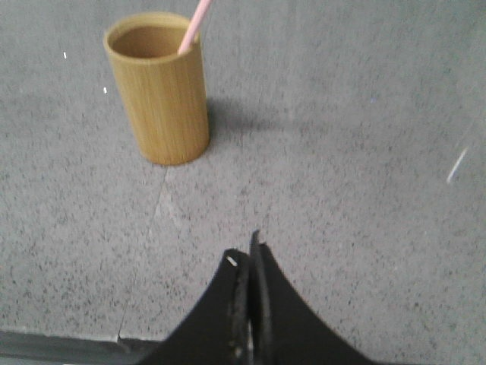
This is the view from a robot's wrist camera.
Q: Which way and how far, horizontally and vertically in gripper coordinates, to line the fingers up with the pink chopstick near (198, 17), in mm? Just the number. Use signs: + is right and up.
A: [-37, 82]
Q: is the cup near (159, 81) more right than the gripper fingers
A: no
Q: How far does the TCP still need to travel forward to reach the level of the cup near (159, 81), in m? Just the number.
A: 0.220
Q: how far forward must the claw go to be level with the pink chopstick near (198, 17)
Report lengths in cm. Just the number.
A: 21.5
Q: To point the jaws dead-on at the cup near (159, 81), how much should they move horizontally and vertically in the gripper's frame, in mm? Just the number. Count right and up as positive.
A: [-72, 33]
